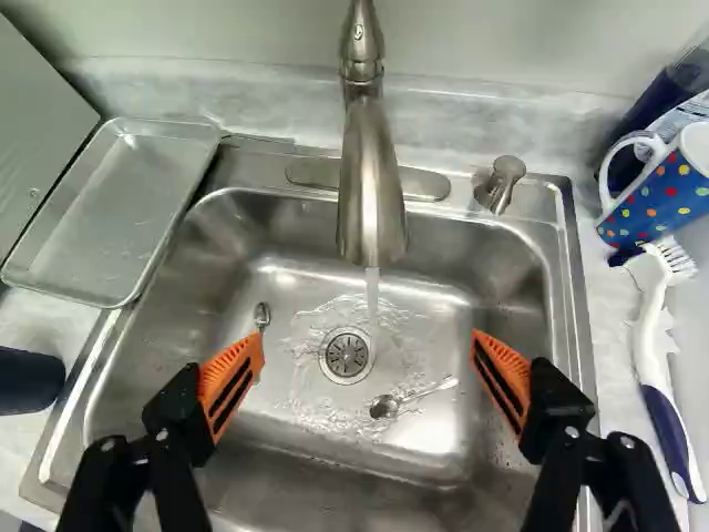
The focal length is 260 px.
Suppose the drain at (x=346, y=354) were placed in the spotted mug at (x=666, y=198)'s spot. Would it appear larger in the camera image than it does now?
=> Yes
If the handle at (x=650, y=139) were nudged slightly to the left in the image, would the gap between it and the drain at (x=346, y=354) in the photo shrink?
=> Yes
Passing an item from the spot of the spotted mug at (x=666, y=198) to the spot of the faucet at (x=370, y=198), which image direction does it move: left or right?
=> Left
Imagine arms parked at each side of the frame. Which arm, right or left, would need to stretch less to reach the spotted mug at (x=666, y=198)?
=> Right
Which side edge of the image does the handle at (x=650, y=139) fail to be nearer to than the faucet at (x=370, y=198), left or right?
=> Left
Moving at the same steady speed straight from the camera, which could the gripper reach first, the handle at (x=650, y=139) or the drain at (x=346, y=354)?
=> The handle
